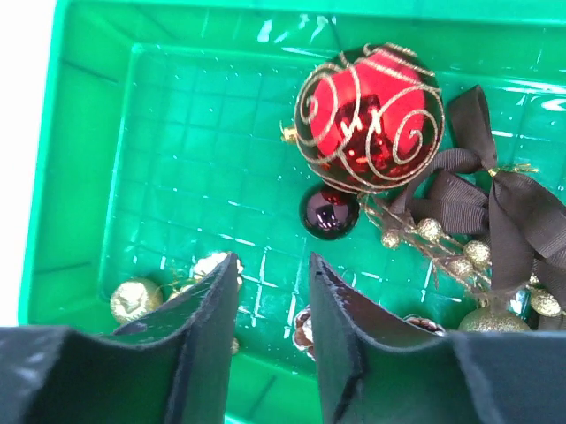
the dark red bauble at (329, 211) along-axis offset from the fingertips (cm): 4.0
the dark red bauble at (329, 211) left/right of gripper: right
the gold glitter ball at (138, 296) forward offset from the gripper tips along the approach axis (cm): 3.6
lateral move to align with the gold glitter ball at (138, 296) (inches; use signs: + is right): -4.0
